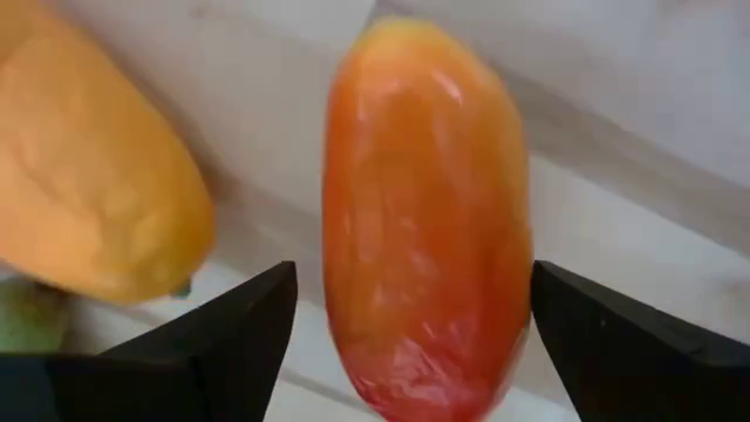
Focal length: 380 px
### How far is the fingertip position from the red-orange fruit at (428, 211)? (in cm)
2.9 cm from the fingertips.

